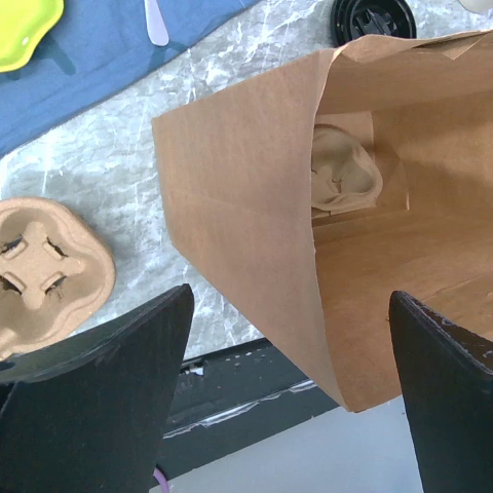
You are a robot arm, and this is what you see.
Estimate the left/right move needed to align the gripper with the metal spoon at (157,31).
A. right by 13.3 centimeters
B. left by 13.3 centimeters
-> B.
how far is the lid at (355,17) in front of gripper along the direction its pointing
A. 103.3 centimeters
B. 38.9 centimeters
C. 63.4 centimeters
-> B.
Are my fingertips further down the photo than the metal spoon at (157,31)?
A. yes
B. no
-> A.
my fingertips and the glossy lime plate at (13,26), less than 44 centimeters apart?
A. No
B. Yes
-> B.
